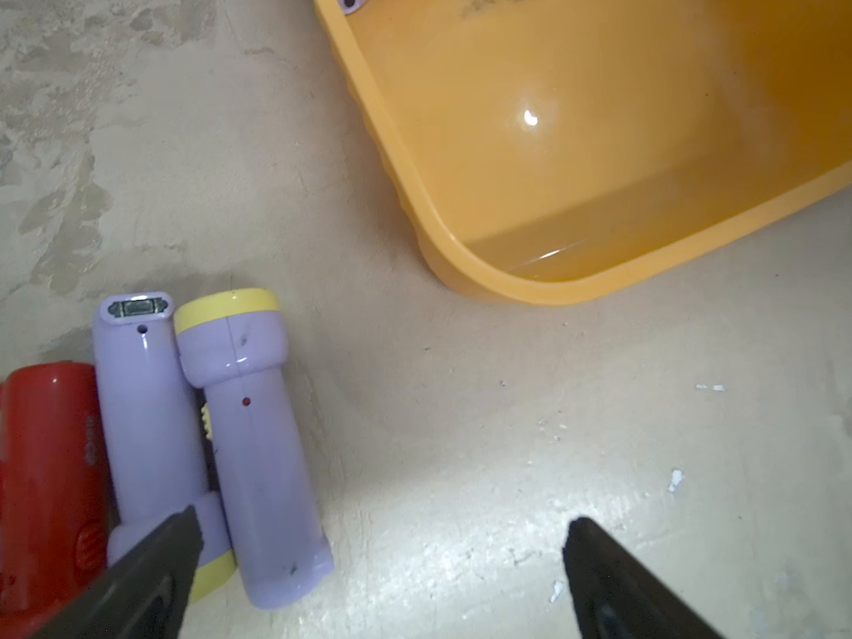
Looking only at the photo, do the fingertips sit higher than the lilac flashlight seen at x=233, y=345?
No.
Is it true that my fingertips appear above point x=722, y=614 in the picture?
Yes.
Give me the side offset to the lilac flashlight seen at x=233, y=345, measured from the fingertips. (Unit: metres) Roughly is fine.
My estimate is 0.06 m to the left.
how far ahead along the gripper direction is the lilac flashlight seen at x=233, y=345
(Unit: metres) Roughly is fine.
It's 0.07 m.
